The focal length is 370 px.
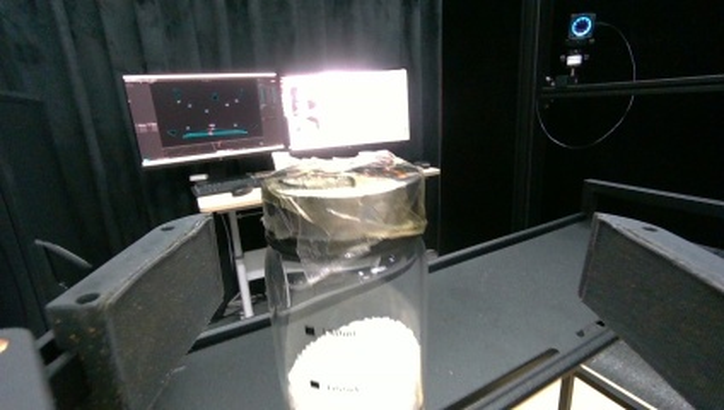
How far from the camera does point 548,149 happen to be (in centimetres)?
136.1

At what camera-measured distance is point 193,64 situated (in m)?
1.740

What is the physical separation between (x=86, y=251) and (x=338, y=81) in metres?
1.406

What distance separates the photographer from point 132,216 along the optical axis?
1.739 metres

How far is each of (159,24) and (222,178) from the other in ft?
2.400

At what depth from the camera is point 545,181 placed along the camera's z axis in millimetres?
1395

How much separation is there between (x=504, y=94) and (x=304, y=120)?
0.942m

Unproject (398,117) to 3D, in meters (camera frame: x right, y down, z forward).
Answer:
(0.192, -0.459, 1.914)

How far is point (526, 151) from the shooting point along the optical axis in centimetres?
136.6

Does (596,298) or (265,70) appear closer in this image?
(596,298)

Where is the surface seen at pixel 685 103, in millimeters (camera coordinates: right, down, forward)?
(857, -272, 974)

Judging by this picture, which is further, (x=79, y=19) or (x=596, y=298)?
(x=79, y=19)

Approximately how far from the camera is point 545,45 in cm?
125.6

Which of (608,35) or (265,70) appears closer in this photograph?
(608,35)

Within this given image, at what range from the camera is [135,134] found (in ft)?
4.967

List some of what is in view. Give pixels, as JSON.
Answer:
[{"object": "jar", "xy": [347, 282]}]

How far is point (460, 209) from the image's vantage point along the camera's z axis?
1769 millimetres

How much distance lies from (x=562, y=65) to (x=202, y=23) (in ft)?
5.104
